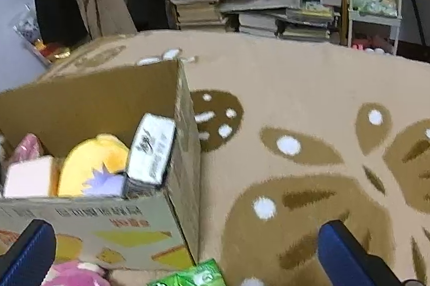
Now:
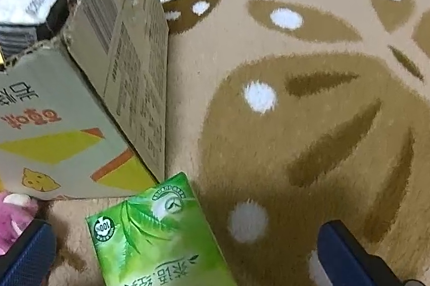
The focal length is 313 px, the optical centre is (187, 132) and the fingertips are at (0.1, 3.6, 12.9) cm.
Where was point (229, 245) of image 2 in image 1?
out of view
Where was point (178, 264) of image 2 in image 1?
out of view
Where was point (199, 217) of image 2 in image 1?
[223, 285]
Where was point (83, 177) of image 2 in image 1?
[145, 257]
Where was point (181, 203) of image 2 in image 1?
[212, 277]
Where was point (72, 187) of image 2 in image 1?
[133, 262]
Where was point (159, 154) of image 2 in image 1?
[195, 244]
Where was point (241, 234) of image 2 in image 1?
out of view
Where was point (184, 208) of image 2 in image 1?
[214, 280]
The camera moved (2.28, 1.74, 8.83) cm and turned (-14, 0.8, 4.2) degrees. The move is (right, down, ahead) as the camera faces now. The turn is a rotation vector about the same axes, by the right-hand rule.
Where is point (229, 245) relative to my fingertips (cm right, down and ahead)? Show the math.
Same point in image 1: out of view, so can't triangulate
Depth ≈ 14.5 cm
Right of the camera ≈ 2.1 cm
Down from the camera ≈ 5.5 cm
Offset = (right, down, depth) - fingertips = (2.1, 5.5, 14.5) - (0.1, 3.6, 12.9) = (2.0, 1.9, 1.6) cm
If I closed now, would that point be between the fingertips? no
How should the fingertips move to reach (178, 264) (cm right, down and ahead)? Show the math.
Same point in image 1: out of view, so can't triangulate
Depth ≈ 11.8 cm
Right of the camera ≈ -0.4 cm
Down from the camera ≈ 5.3 cm
Offset = (right, down, depth) - fingertips = (-0.4, 5.3, 11.8) - (0.1, 3.6, 12.9) = (-0.5, 1.7, -1.1) cm
If I closed now, would that point be between the fingertips? maybe
